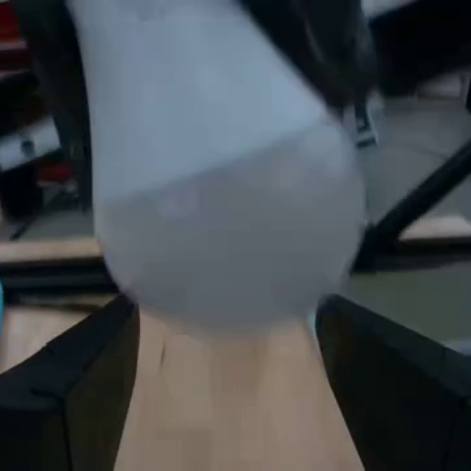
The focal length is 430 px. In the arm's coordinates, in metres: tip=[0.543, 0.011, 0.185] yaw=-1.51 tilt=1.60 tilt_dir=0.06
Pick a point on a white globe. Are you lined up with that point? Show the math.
White globe: at (219, 215)
Going straight down, the gripper lands: below the image
Offset right in the image ≈ -0.002 m
Offset up in the image ≈ -0.017 m (as if seen from straight overhead; perspective puts the point's pixel above the landing spot)
Image right, in the arm's axes = (cos(yaw), sin(yaw)) = (cos(-1.51), sin(-1.51)) = (0.061, -0.998)
Image up, in the arm's axes = (-sin(yaw), cos(yaw)) = (0.998, 0.061)
Move = offset right × image right + offset up × image up = -0.002 × (0.061, -0.998) + (-0.017) × (0.998, 0.061) = (-0.017, 0.001) m
New position = tip + move = (0.543, 0.011) + (-0.017, 0.001) = (0.526, 0.012) m
Length of the move = √((-0.017)² + 0.001²) = 0.017 m
Lined up (within 0.02 m)? 0.017 < 0.02, so yes
